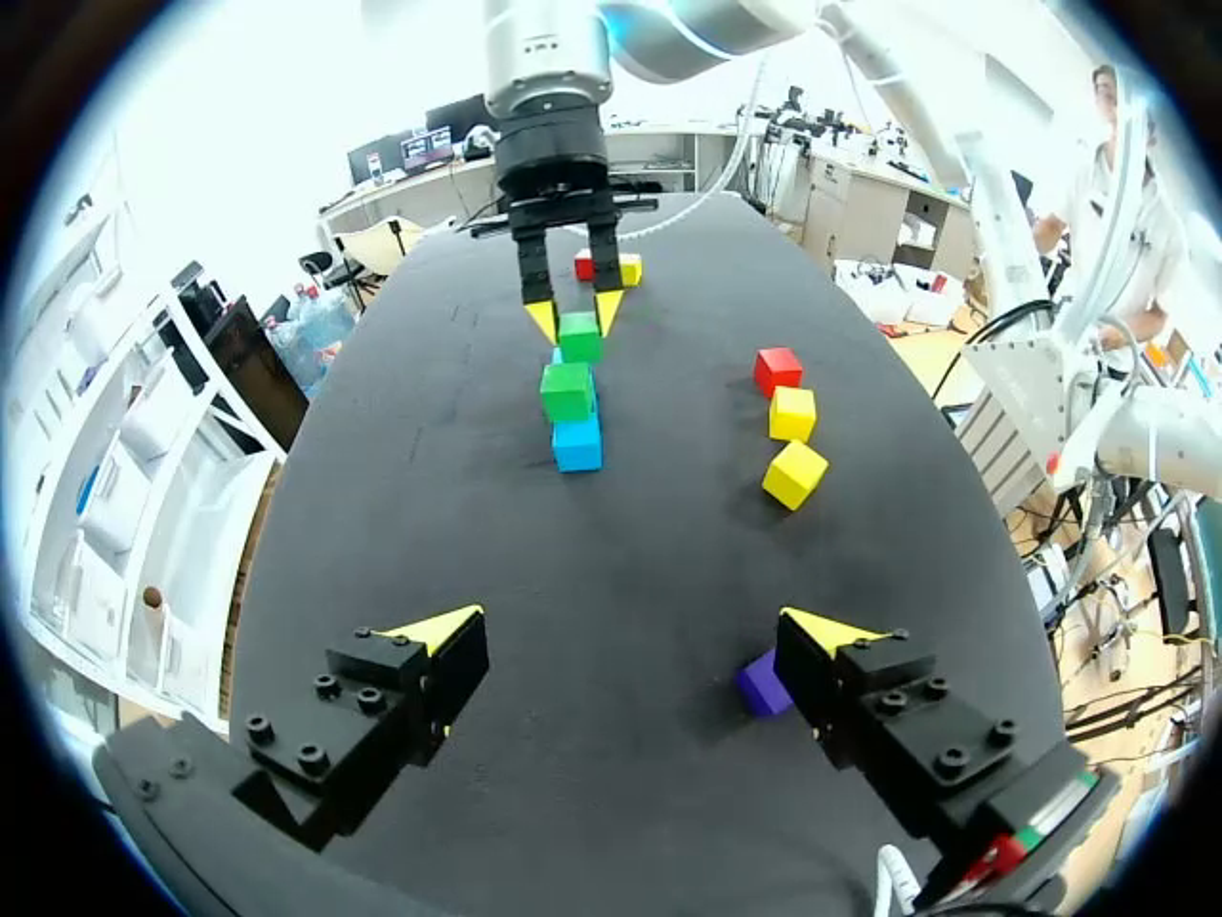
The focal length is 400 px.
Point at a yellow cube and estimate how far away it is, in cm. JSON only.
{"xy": [795, 472], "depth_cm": 24.6}
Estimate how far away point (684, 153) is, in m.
2.24
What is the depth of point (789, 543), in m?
0.25
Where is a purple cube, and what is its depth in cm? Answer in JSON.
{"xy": [766, 696], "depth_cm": 16.8}
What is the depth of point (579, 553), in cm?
25.3
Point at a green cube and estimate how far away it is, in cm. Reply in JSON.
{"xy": [566, 386], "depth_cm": 25.8}
